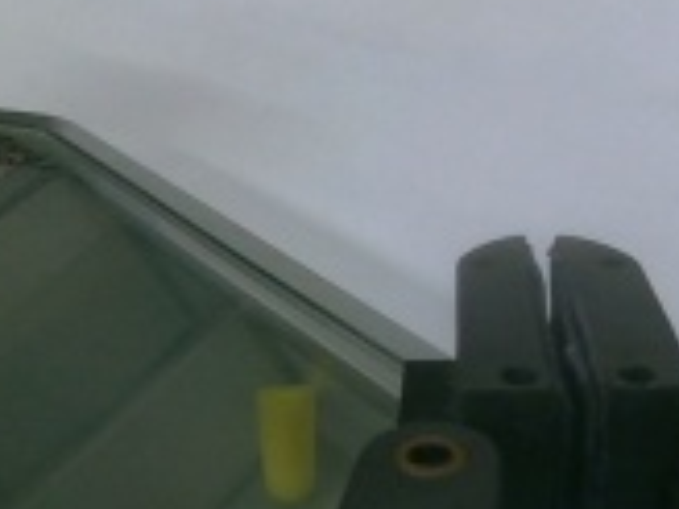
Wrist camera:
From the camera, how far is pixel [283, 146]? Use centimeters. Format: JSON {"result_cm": 29.5}
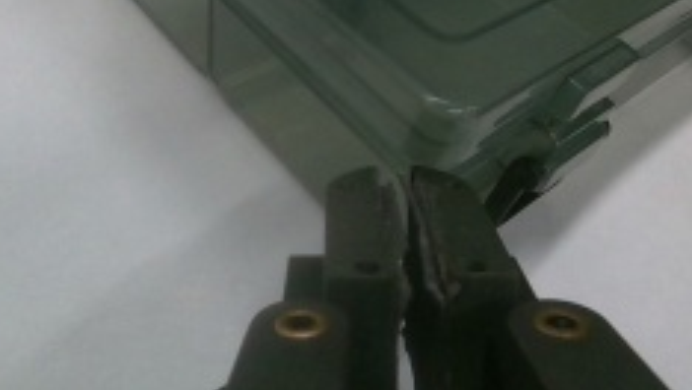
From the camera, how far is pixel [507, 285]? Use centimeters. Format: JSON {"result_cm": 7.4}
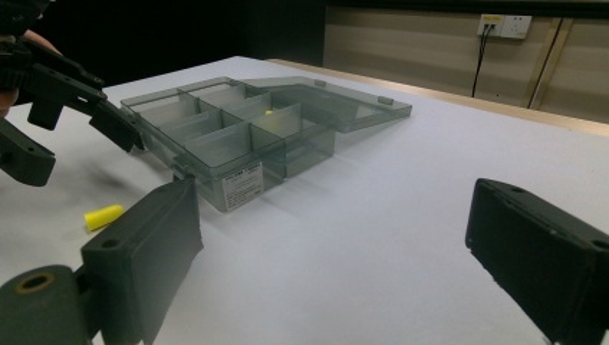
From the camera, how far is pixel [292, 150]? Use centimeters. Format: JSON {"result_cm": 25.6}
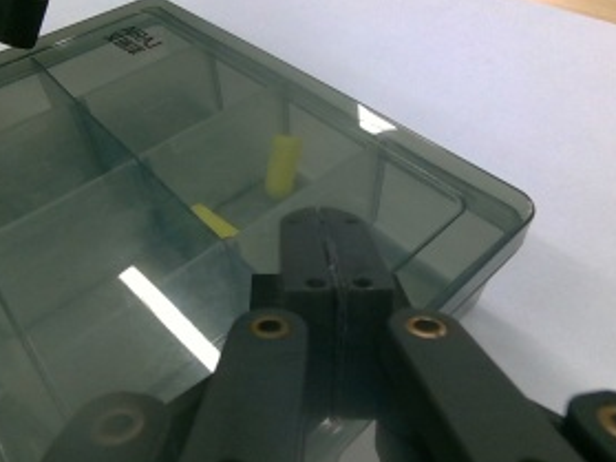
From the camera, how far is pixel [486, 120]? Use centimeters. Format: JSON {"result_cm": 23.0}
